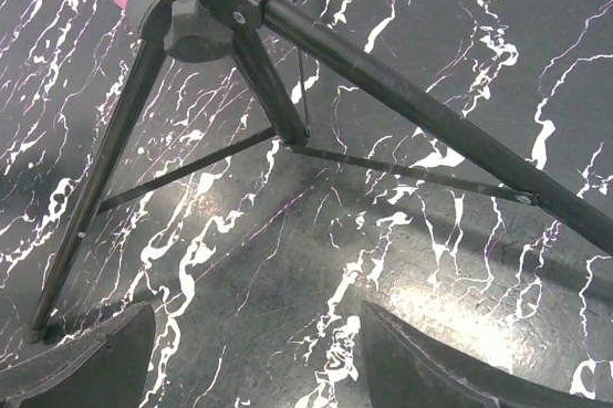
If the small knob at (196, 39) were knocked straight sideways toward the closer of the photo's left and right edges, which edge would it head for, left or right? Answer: left
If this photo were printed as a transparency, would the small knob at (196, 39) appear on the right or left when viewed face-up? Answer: left
